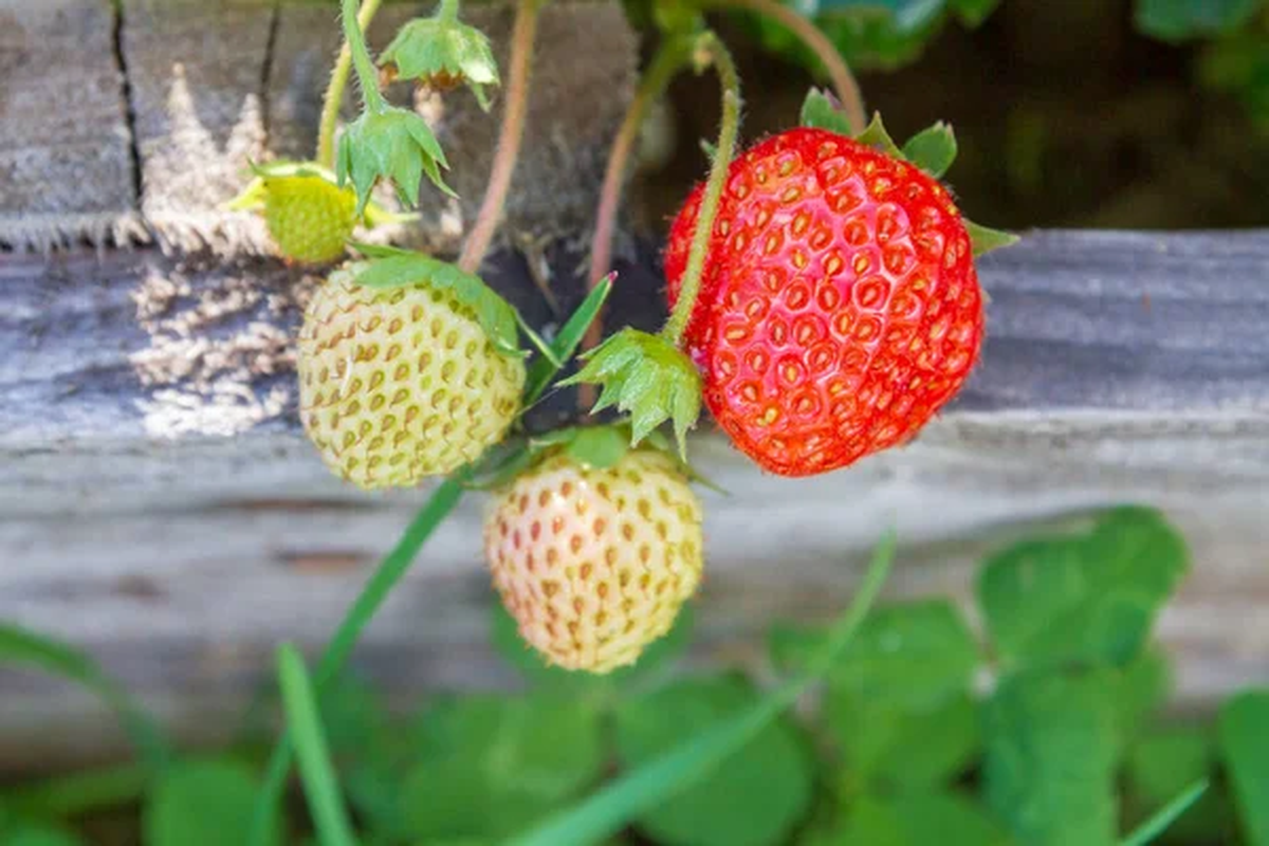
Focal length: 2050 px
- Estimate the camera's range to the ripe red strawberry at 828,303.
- About 20.5 centimeters.
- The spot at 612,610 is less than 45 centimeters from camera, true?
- Yes.
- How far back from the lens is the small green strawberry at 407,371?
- About 20.6 centimeters.
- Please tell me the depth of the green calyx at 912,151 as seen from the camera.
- About 22.1 centimeters.
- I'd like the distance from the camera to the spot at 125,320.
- About 22.2 centimeters.
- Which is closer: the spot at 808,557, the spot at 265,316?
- The spot at 265,316.
